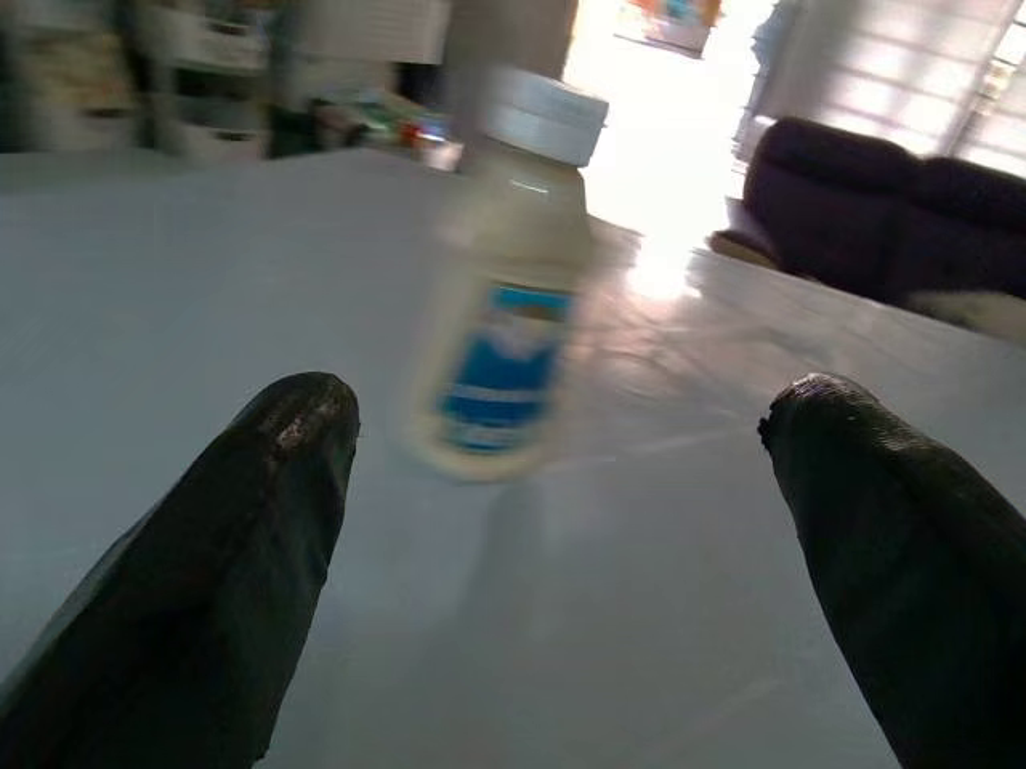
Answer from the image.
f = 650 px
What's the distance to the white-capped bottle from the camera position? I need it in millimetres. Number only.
224
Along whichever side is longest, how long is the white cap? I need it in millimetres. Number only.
35
